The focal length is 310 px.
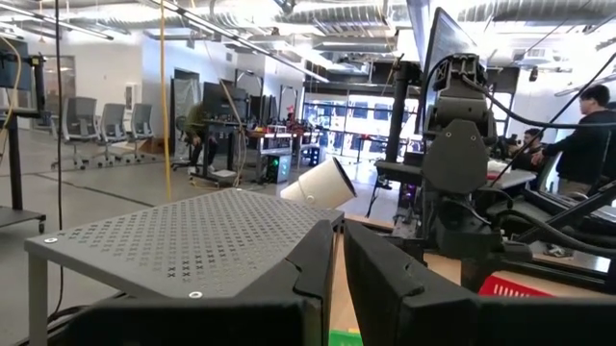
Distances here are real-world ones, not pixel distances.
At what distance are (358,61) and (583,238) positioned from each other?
16.282 ft

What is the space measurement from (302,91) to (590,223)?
195.45 inches

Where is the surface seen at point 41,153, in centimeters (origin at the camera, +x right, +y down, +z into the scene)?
(-415.2, -35.3, 476.2)

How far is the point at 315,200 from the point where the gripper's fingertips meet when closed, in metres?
0.568

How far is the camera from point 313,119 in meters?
5.202

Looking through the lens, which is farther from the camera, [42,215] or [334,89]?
[334,89]

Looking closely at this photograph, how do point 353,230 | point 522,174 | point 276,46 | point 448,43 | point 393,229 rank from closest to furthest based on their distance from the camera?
point 353,230 → point 393,229 → point 448,43 → point 522,174 → point 276,46

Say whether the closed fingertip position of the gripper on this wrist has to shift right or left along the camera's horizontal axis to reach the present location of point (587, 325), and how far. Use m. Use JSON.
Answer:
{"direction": "right", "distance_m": 0.021}

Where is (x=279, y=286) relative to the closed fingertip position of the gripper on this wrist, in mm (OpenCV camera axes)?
(-16, 3, -48)

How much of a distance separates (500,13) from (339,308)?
170.28 inches

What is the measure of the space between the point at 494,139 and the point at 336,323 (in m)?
0.316

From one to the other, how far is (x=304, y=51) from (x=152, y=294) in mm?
5543

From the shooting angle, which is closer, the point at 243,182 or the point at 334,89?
the point at 243,182

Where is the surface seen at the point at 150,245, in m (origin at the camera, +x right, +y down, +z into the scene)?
(-0.156, 0.068, 0.302)

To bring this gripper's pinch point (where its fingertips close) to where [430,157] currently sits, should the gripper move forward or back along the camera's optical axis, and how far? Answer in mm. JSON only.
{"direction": "forward", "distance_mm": 216}

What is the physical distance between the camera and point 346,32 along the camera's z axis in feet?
16.282

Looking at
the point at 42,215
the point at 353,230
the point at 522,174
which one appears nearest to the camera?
the point at 353,230

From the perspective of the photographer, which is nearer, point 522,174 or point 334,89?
point 522,174

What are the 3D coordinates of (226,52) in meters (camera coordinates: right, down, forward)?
(-1.483, -2.193, 5.494)

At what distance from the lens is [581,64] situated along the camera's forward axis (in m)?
4.381

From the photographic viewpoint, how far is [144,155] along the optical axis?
569.3cm

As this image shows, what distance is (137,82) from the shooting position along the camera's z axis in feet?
17.759

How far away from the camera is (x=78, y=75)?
530.5cm

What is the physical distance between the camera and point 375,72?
204.23 inches

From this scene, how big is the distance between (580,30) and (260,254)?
537.4cm

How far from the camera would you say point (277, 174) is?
4.866m

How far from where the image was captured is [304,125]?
5105 millimetres
